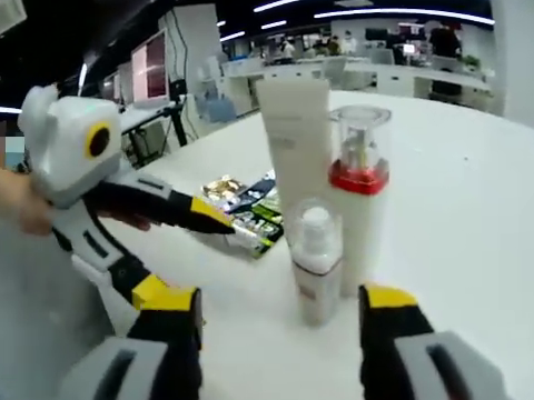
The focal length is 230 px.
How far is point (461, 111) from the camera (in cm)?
65.9
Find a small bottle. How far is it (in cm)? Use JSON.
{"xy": [316, 247], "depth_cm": 13.4}
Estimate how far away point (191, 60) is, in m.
4.002
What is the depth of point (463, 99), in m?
2.300
